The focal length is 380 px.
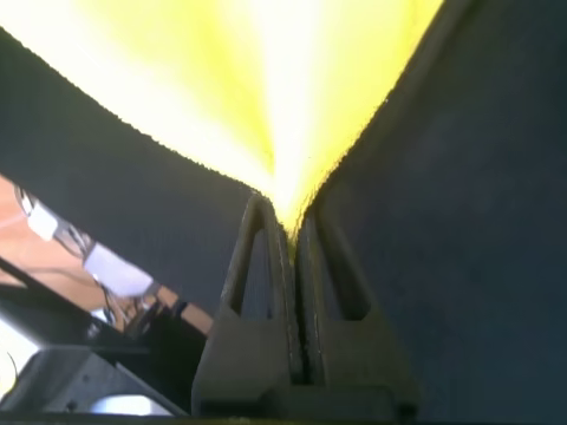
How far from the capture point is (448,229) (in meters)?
0.205

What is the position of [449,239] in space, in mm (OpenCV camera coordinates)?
(86, 14, 207)

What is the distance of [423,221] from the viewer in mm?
206

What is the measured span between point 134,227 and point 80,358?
10.3 centimetres

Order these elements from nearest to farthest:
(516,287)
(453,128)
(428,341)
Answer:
(453,128)
(516,287)
(428,341)

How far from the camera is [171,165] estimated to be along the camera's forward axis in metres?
0.218

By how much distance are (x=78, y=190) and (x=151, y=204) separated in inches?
2.00

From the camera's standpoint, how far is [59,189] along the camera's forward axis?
23.7 cm

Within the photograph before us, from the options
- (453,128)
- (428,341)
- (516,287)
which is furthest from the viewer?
(428,341)

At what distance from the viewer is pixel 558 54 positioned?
0.171 metres

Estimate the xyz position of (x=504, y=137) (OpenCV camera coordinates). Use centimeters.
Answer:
(10.2, -3.5, 18.5)

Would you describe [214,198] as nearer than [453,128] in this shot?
No

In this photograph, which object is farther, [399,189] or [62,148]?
[62,148]

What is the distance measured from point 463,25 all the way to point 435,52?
15 mm

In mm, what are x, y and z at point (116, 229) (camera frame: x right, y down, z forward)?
(-109, 11, 241)

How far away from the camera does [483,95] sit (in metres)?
0.181

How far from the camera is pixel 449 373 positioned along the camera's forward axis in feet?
0.774

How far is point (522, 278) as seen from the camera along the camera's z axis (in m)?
0.208

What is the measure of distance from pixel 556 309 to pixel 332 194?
0.133 m

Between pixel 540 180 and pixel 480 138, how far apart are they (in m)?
0.035

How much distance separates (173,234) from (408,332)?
6.03 inches

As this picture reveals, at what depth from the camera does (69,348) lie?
9.94 inches
